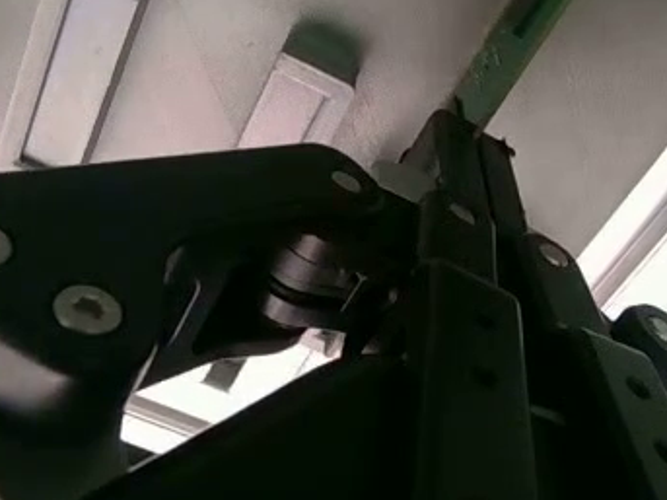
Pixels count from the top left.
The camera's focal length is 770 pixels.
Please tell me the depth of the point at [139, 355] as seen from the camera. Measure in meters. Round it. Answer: The point at [139, 355] sits about 0.07 m away.
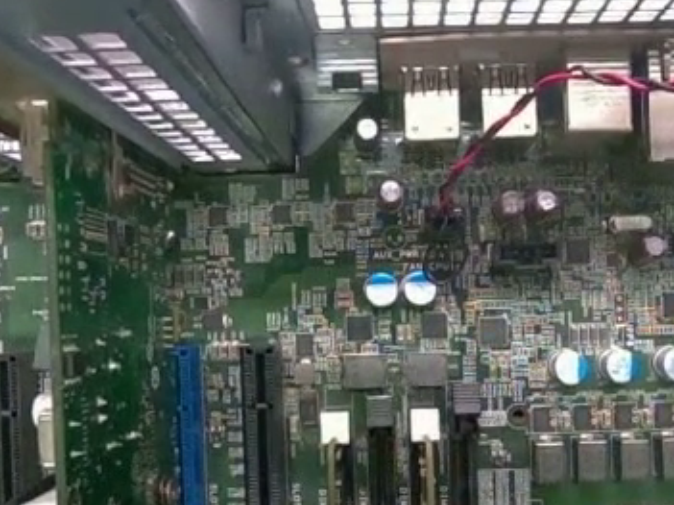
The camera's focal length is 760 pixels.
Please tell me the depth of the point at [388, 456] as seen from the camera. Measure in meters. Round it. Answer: The point at [388, 456] sits about 0.18 m away.
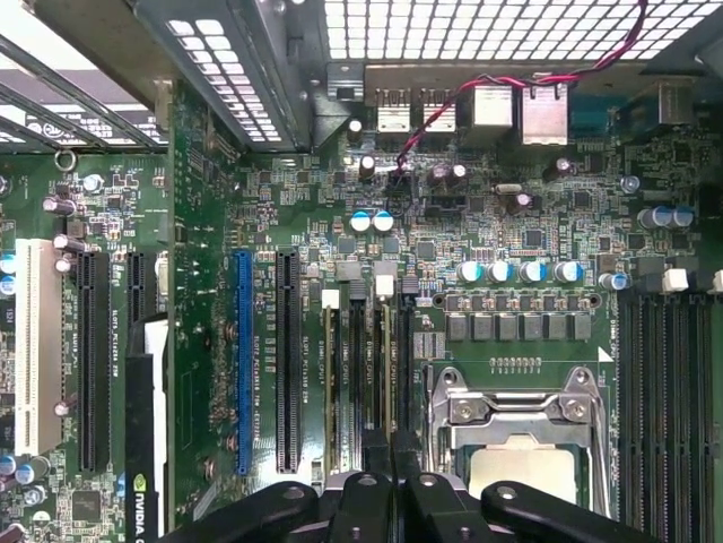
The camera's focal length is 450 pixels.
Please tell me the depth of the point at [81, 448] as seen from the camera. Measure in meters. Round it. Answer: The point at [81, 448] sits about 0.18 m away.
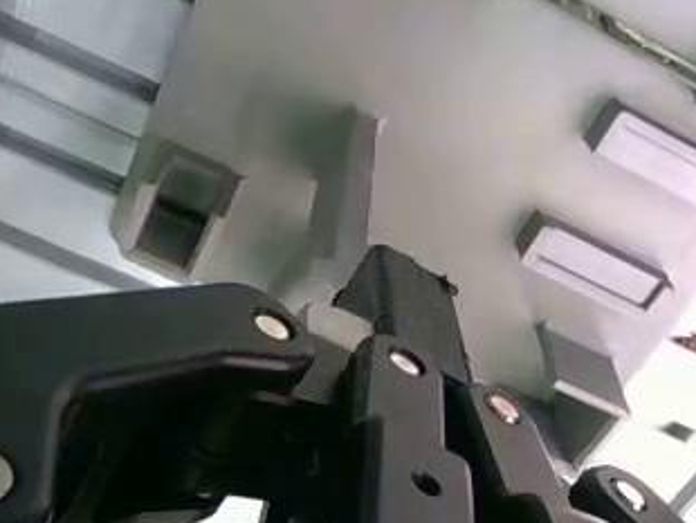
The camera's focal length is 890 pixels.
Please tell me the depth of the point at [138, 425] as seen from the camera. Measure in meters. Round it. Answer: The point at [138, 425] sits about 0.10 m away.
